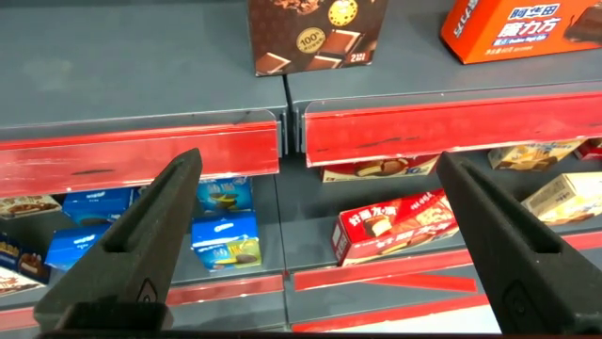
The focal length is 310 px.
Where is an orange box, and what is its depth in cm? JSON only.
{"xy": [496, 29], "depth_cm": 20.6}
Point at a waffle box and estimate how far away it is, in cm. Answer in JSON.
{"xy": [381, 229], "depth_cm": 45.3}
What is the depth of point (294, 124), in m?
0.207
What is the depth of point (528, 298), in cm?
7.4
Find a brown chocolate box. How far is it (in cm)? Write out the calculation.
Pixel: (312, 34)
Edge pixels: (251, 38), (377, 38)
Span in pixels = 377 - 251 = 126 px
Real span ~ 8.5 cm
Distance = focal length * real span / span in pixels = 310 * 8.5 / 126 = 20.9 cm
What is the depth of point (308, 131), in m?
0.202
